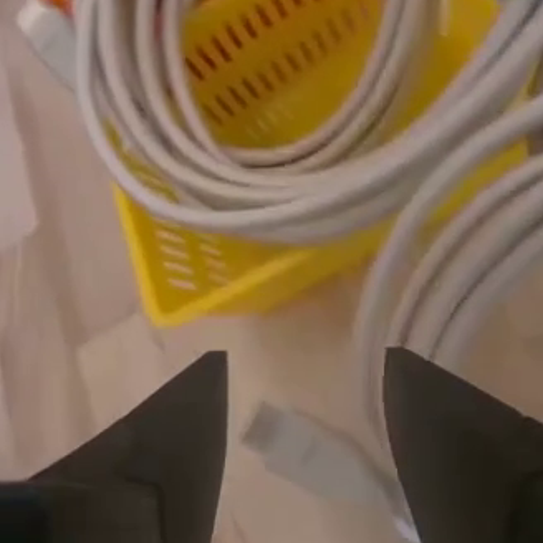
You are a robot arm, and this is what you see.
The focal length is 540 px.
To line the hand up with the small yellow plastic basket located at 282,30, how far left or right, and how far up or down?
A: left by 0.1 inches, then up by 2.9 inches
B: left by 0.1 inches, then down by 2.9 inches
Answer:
A: left by 0.1 inches, then up by 2.9 inches
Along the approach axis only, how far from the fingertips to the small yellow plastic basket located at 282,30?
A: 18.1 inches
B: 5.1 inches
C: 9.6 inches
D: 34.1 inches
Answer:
B: 5.1 inches
